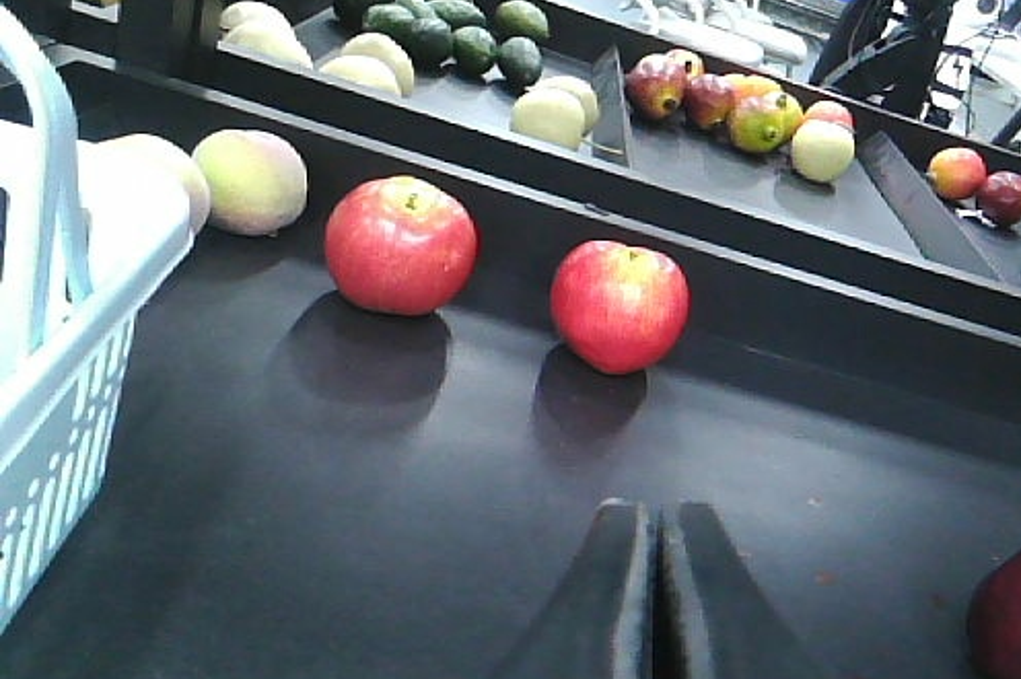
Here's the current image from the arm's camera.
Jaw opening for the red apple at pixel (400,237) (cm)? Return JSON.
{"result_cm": 9.8}
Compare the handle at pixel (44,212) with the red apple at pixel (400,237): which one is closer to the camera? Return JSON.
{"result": "handle"}
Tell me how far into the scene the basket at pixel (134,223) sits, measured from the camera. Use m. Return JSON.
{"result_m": 0.393}
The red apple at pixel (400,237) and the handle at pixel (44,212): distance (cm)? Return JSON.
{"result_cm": 37.5}
